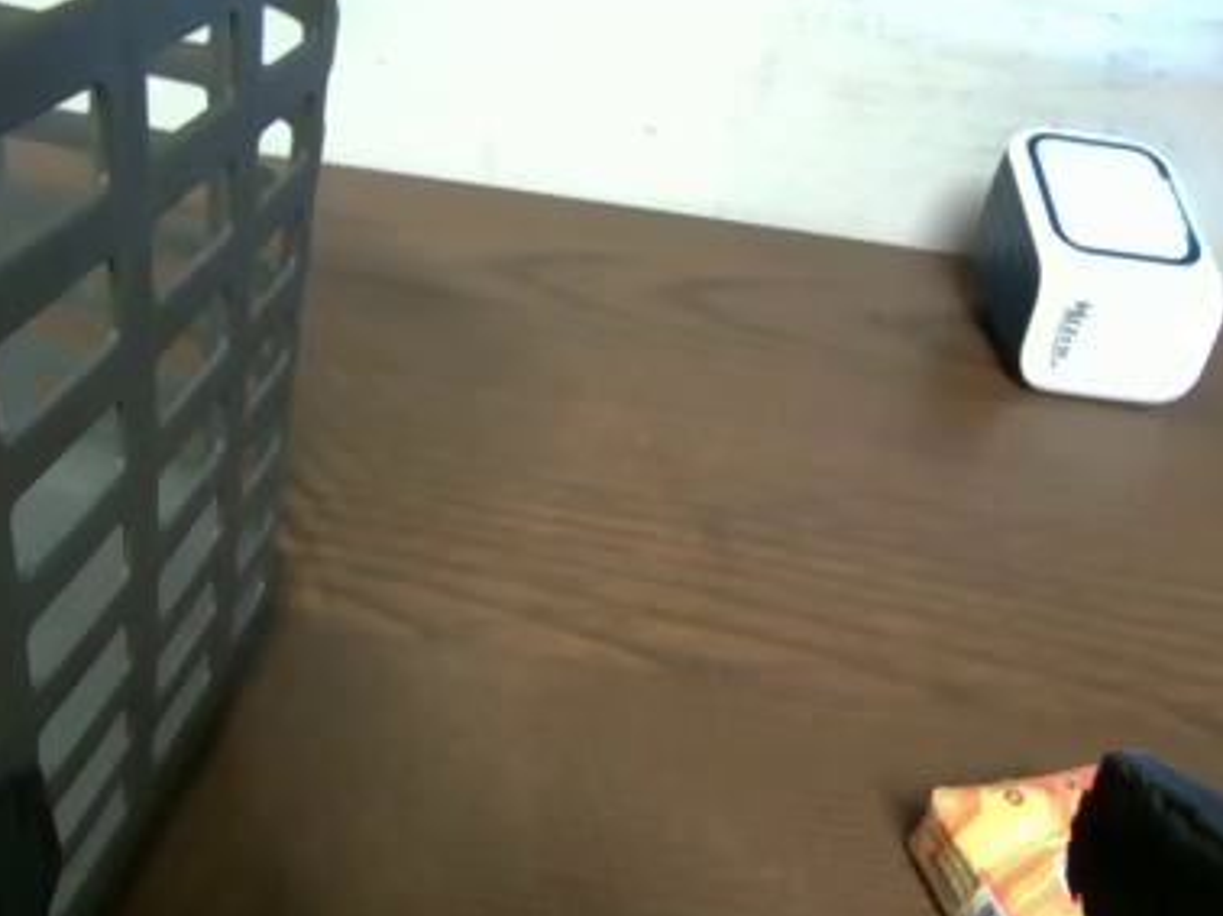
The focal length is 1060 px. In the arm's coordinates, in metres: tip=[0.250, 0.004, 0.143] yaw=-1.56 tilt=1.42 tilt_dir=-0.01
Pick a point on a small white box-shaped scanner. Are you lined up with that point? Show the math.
Small white box-shaped scanner: at (1104, 292)
Going straight down, the gripper lands: below the picture
Offset right in the picture: about 0.253 m
Offset up in the picture: about 0.359 m
Picture right, in the arm's axes = (cos(yaw), sin(yaw)) = (cos(-1.56), sin(-1.56)) = (0.011, -1.000)
Picture up, in the arm's axes = (-sin(yaw), cos(yaw)) = (1.000, 0.011)
Move = offset right * picture right + offset up * picture up = 0.253 * (0.011, -1.000) + 0.359 * (1.000, 0.011) = (0.362, -0.249) m
New position = tip + move = (0.250, 0.004) + (0.362, -0.249) = (0.612, -0.245) m
Distance to move = sqrt(0.362^2 + (-0.249)^2) = 0.439 m
Lined up (within 0.02 m)? 0.439 >= 0.02, so no
